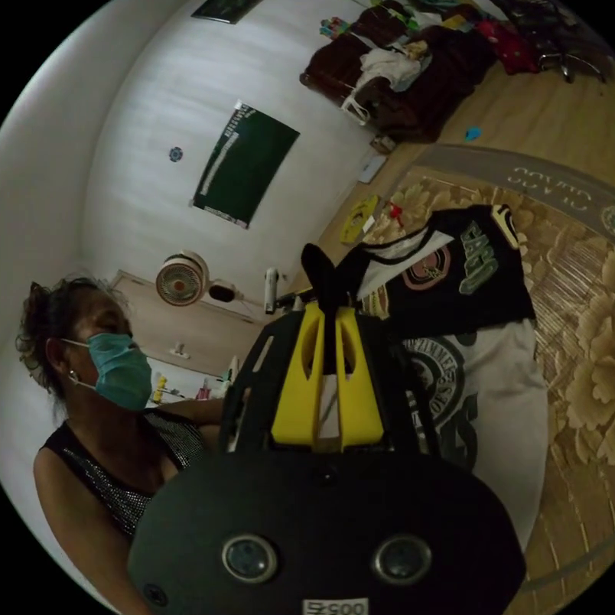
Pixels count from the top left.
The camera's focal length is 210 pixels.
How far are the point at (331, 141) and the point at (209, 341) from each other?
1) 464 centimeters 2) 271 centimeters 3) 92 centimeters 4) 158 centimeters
2
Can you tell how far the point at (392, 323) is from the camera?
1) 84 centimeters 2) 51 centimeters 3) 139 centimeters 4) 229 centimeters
2
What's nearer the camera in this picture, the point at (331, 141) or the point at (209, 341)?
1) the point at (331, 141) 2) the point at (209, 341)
1
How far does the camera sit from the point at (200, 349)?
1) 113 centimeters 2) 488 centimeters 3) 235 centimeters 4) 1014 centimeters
3
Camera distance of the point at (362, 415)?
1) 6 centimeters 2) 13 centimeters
1
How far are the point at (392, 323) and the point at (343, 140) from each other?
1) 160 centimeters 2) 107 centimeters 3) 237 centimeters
3
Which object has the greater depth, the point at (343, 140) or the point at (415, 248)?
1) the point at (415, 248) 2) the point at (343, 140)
2
